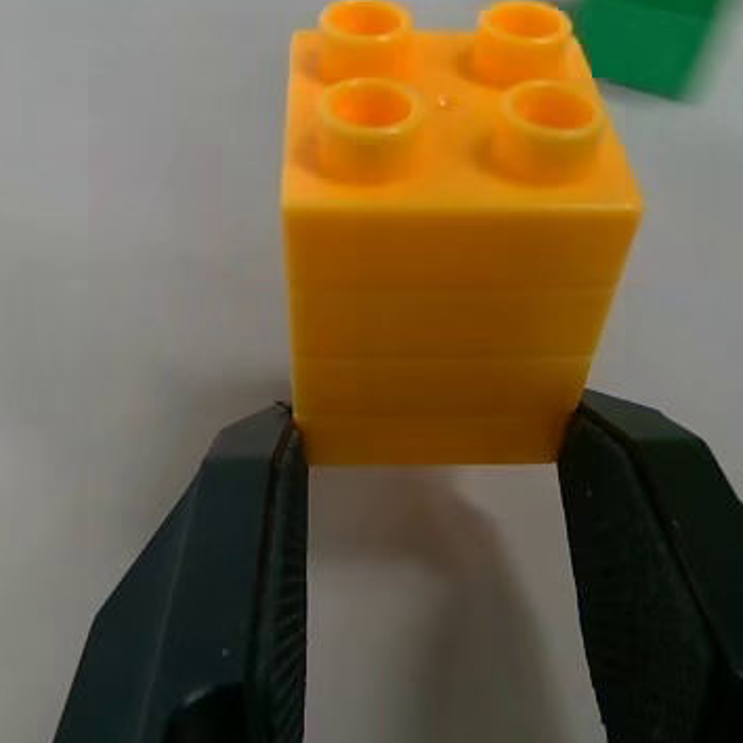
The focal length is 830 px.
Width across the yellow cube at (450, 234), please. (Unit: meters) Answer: 0.033 m
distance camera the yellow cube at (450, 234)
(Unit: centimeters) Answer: 7.7 cm
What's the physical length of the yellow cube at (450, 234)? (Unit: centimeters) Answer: 5.1 cm
